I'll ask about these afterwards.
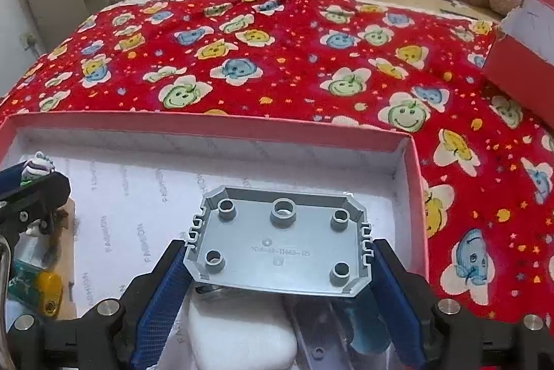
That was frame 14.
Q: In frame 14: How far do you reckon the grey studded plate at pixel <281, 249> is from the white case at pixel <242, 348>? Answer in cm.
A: 4.2
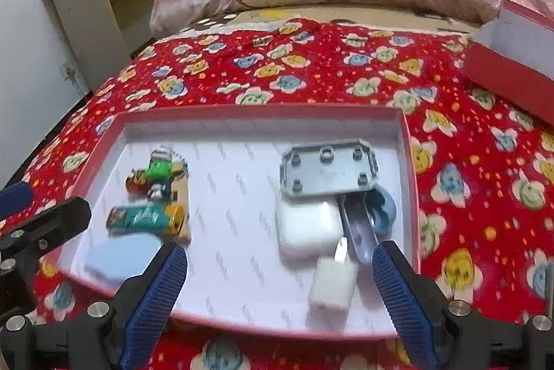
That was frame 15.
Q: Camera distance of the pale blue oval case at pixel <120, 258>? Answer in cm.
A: 21.2
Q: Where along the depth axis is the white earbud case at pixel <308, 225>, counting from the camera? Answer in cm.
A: 20.1
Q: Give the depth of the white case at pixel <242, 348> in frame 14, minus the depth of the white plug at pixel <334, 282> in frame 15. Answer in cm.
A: -6.8
